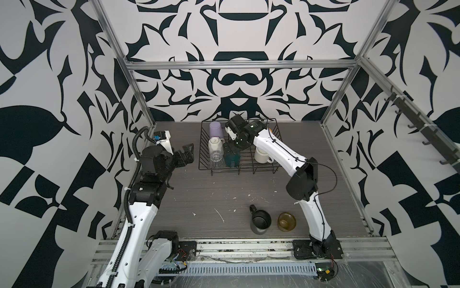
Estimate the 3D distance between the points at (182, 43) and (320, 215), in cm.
94.5
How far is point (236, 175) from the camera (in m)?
0.977
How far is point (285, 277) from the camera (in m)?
0.698
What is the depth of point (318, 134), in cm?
122.0
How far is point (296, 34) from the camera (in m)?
0.859
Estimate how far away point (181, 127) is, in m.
1.253
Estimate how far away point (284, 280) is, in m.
0.691
